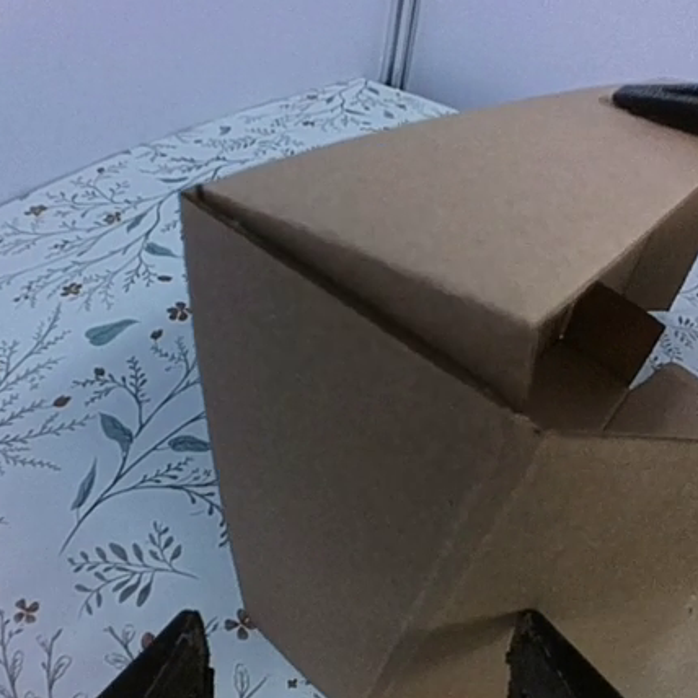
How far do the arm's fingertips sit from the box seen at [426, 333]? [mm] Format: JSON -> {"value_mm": 63}
